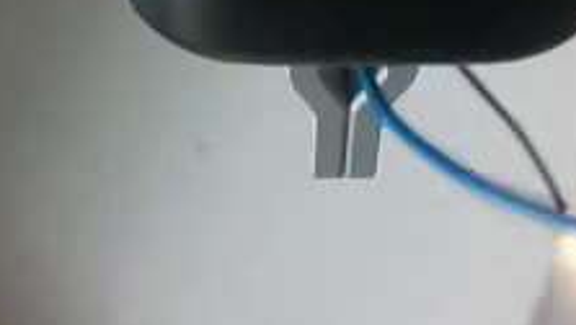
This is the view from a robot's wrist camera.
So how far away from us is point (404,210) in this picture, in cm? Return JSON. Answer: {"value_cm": 118.7}
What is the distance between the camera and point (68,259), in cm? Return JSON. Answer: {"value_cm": 155.5}
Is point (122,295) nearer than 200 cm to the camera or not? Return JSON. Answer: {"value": true}
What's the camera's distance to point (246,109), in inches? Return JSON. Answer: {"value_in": 56.1}
